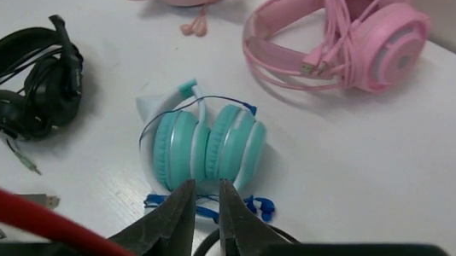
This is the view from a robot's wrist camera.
Relative to the black headset at [26, 117], tell me if the headphones at [376, 35] is right or left in the image.

right

Looking at the frame, which way is the headphones at [376, 35] from the black headset at [26, 117], up or down?

up

Moving forward 30 cm, would the gripper's fingertips go farther than the headphones at [376, 35]? Reply YES or NO.

YES

